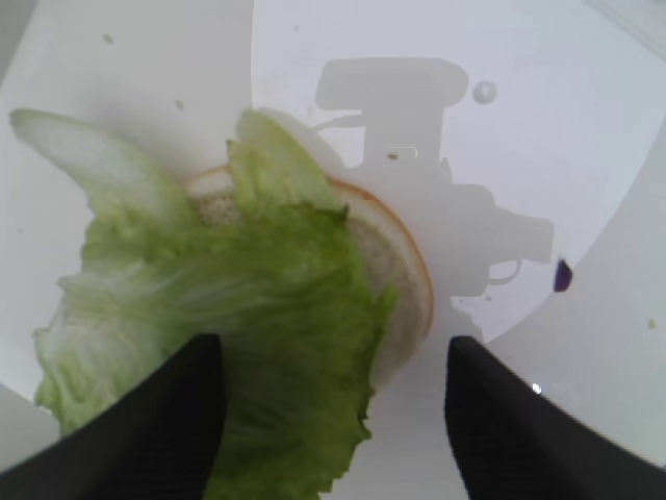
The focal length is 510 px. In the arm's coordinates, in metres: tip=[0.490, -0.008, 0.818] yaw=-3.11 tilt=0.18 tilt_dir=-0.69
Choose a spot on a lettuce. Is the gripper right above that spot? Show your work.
Lettuce: pixel (274, 281)
Where the gripper would land: (339, 356)
Gap right in the picture ≈ -0.015 m
Gap up in the picture ≈ 0.020 m
Picture right, in the arm's axes = (cos(yaw), sin(yaw)) = (cos(-3.11), sin(-3.11)) = (-1.000, -0.032)
Picture up, in the arm's axes = (-sin(yaw), cos(yaw)) = (0.032, -1.000)
Move = gap right * picture right + gap up * picture up = -0.015 * (-1.000, -0.032) + 0.020 * (0.032, -1.000) = (0.016, -0.020) m
Goal = tip + move = (0.490, -0.008) + (0.016, -0.020) = (0.506, -0.028) m
Distance to move = sqrt(0.016^2 + (-0.020)^2) = 0.026 m
Lined up (within 0.02 m)? 0.026 >= 0.02, so no
